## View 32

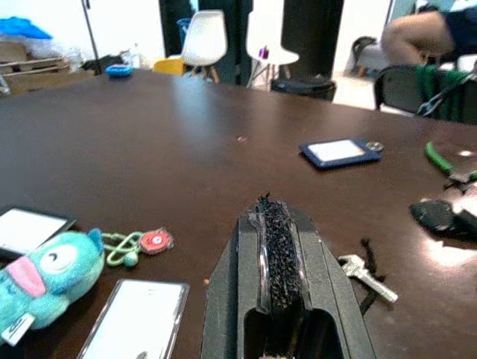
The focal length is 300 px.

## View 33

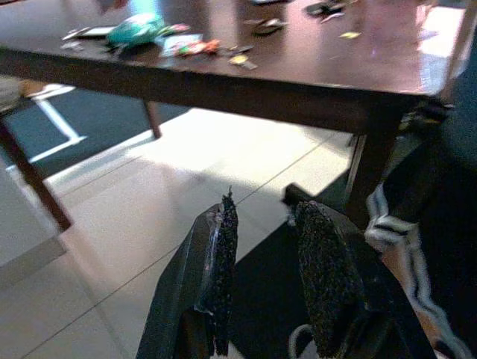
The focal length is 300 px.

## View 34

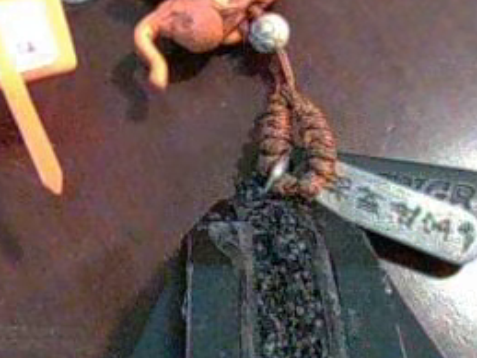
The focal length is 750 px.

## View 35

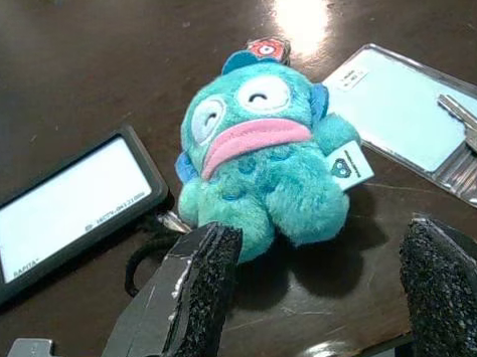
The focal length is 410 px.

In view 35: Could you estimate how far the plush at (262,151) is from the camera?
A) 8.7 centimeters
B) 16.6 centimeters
B
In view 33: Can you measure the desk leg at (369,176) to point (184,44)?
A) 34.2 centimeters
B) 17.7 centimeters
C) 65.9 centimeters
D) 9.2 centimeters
A
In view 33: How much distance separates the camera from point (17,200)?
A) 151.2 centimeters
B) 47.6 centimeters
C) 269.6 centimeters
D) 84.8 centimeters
D
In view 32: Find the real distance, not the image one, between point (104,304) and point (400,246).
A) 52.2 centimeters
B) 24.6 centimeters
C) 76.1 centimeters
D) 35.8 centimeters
B
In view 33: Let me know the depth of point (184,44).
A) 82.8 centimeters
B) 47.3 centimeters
B
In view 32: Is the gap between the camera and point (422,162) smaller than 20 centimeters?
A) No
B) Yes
A
